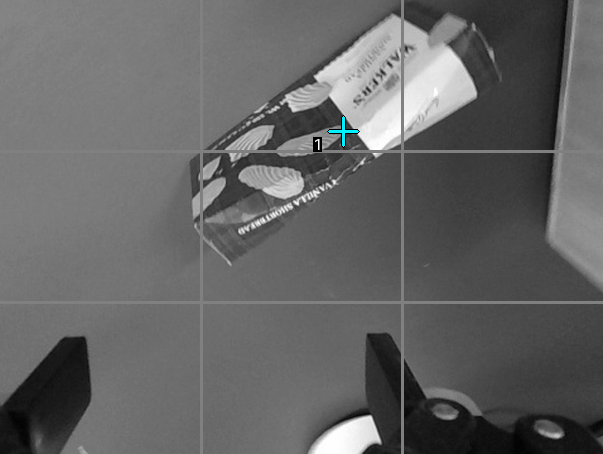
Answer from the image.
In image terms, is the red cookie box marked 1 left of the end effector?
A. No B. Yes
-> A
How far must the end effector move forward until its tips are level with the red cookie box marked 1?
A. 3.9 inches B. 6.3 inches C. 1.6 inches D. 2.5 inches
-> B
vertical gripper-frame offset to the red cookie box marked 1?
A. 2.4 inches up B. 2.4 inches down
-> A
